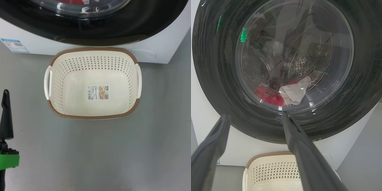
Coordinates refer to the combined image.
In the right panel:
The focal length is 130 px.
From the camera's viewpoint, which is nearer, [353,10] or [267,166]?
[353,10]

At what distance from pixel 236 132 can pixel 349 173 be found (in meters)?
0.52

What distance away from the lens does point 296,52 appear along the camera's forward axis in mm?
377

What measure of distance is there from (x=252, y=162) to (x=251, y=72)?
0.961ft

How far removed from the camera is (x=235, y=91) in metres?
0.33

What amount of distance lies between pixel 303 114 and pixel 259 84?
16.1cm

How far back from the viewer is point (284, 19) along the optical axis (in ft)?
1.01

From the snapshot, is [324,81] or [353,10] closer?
[353,10]

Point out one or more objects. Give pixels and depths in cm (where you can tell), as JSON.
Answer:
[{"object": "red garment", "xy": [270, 96], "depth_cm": 43.5}, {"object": "glass", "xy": [294, 53]}]

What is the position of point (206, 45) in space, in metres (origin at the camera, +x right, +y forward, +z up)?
(-0.168, 0.245, 0.107)

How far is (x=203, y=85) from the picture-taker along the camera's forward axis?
0.28 m

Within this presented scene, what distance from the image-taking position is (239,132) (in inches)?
16.29

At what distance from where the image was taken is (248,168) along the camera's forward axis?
390 mm

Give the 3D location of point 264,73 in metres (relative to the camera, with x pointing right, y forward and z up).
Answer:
(-0.069, 0.398, 0.068)

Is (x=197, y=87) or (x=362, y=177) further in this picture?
(x=362, y=177)

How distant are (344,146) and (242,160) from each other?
37.9cm

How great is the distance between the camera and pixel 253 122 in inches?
14.33

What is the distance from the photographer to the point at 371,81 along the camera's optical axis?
345 millimetres
